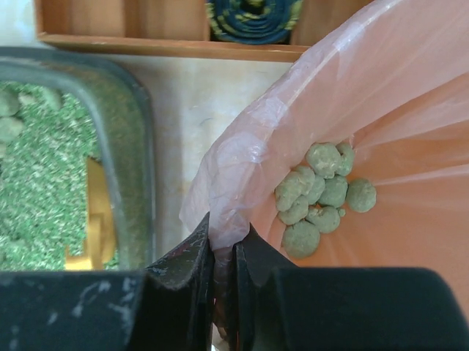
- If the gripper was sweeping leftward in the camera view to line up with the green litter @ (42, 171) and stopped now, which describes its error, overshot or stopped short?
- Stopped short
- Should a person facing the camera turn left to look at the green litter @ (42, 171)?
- No
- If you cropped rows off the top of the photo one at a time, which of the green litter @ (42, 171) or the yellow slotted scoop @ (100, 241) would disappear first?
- The green litter
